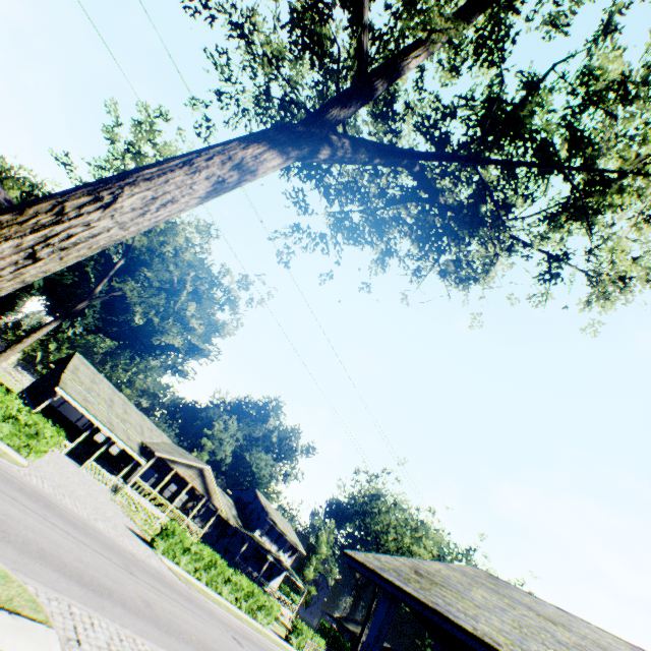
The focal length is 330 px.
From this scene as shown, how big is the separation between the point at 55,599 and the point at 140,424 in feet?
103

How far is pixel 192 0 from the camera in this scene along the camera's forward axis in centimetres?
712

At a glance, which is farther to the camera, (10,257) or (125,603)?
(125,603)

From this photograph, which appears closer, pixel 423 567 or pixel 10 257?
pixel 10 257

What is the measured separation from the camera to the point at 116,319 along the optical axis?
2128 inches

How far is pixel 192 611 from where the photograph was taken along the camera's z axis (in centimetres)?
1658

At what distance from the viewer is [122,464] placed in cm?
3316

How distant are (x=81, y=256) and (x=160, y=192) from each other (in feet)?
2.68

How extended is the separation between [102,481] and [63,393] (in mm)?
8679

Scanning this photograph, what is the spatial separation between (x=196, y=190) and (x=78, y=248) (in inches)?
44.3

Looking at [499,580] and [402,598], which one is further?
[499,580]

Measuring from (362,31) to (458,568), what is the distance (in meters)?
10.6

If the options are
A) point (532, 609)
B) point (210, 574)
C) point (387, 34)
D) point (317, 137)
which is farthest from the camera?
point (210, 574)

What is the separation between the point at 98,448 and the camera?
32219mm

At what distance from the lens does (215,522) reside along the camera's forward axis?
4331cm

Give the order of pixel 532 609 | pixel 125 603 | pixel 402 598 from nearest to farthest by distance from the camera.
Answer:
pixel 402 598
pixel 532 609
pixel 125 603

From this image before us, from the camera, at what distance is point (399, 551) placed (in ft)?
154

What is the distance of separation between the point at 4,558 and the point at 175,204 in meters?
11.3

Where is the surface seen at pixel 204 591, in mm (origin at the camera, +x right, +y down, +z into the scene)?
(-8216, 18131, 22188)

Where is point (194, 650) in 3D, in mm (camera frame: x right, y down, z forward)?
(-5016, 12473, 12492)

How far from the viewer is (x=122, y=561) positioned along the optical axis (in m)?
15.1

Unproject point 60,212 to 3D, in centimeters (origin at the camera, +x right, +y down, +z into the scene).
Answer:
(-190, -81, 234)

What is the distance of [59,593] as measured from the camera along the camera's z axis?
8898 millimetres
